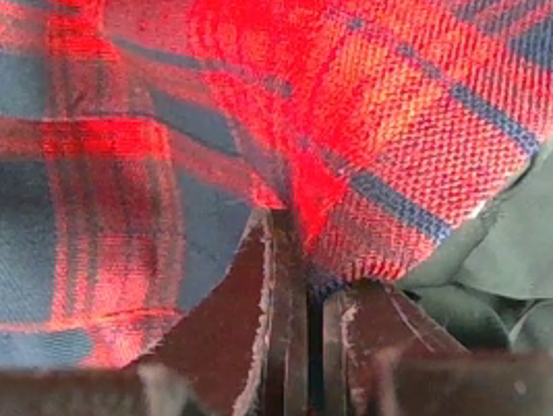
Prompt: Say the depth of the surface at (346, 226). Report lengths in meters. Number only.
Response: 0.124

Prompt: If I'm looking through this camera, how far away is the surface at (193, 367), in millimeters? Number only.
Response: 80

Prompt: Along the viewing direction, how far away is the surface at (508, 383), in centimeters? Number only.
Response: 3.4

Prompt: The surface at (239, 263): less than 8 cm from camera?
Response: No.

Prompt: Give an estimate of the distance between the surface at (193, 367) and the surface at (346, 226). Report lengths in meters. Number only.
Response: 0.049

